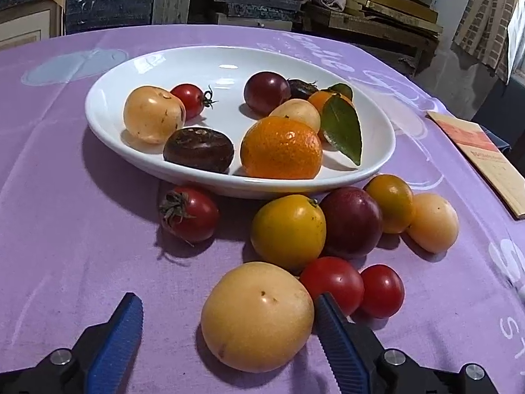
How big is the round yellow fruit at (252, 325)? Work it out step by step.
True size ≈ 4.2 cm
Endpoints: (226, 365), (288, 272)
Size in the image = sqrt((288 - 226)^2 + (365 - 272)^2) = 112 px
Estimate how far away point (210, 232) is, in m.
0.152
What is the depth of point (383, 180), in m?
0.169
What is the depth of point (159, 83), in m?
0.273
